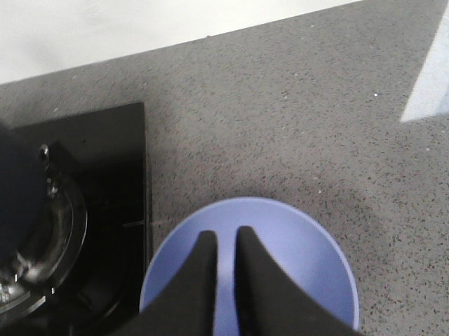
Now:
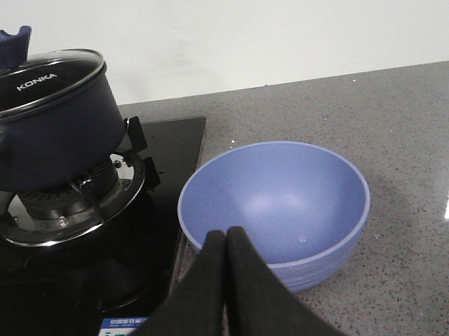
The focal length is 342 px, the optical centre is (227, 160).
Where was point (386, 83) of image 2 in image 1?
[350, 32]
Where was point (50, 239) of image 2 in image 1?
out of view
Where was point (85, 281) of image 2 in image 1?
out of view
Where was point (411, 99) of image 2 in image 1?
[379, 58]
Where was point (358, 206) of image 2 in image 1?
[346, 303]
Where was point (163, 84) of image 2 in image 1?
[76, 48]
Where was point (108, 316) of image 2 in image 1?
out of view
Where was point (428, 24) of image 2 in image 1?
out of view
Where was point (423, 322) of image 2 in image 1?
out of view
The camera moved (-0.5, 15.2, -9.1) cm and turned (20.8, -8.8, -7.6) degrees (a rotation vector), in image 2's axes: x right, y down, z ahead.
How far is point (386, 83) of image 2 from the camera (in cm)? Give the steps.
Same point in image 1: (350, 32)
Lens distortion: small
Corrected for the turn = (350, 32) rotated by (-20.8, 8.8, 7.6) degrees = (412, 178)
Parallax in y = 178 − 83 = 95 px
Pixels from centre = 178 − 160 = 18 px
Depth = (focal length × move down − pixels from centre × move ahead) / parallax = (342 × 15.2 − 18 × (-9.1)) / 95 = (5198.4 − (-163.8)) / 95 = 5362.2 / 95 = 56.4 cm
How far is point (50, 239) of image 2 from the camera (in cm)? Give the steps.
Same point in image 1: out of view, so can't triangulate
Estimated depth ≈ 36.7 cm
